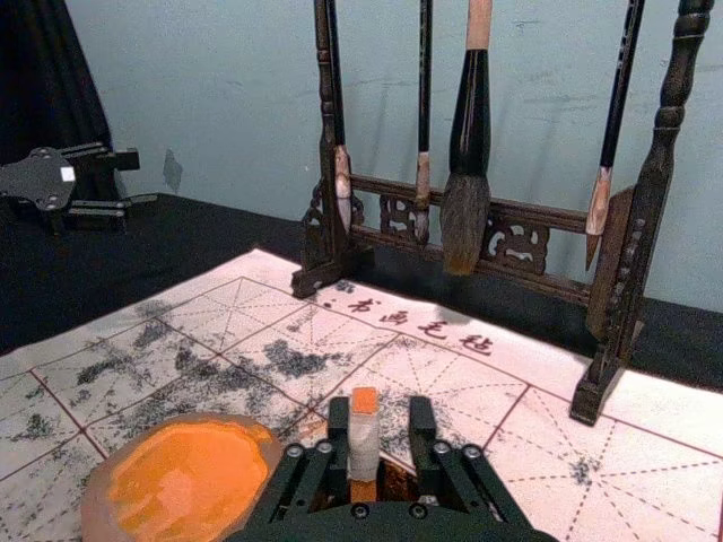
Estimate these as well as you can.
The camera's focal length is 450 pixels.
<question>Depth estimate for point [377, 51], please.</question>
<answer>It's about 455 mm away.</answer>
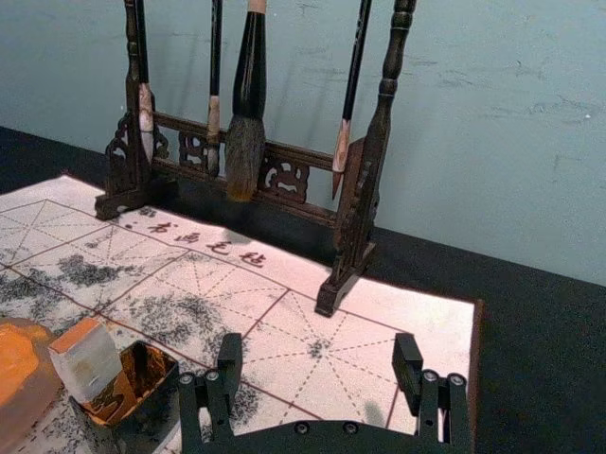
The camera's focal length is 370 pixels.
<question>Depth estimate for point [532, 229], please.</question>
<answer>It's about 370 mm away.</answer>
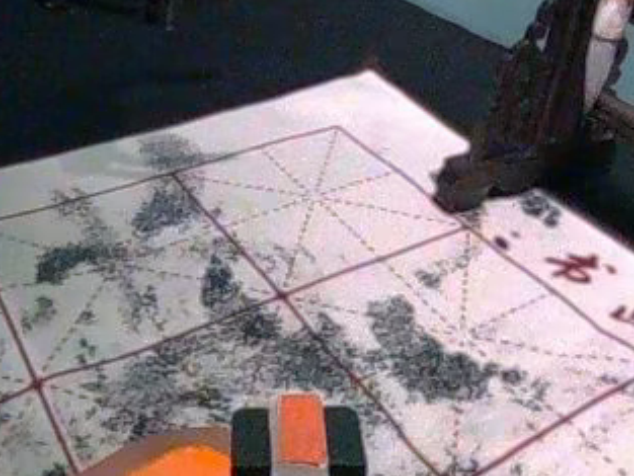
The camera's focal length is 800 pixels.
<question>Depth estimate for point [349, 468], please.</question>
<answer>It's about 150 mm away.</answer>
